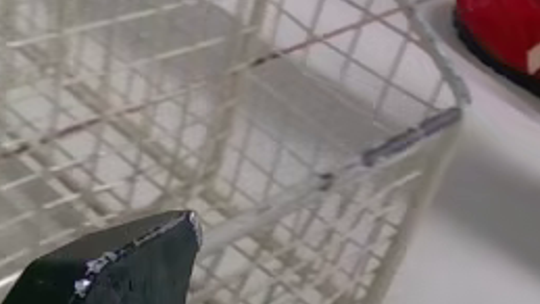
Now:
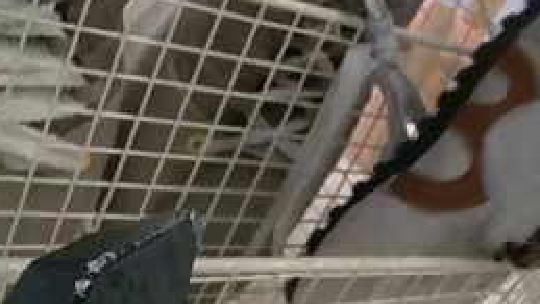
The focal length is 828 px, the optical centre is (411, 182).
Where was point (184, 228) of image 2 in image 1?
on the gripper
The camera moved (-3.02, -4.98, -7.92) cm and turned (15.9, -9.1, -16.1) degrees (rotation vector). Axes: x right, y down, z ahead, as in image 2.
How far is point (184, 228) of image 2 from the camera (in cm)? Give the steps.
Match in image 1: it moves with the camera, so can't triangulate
Depth ~ 9.9 cm
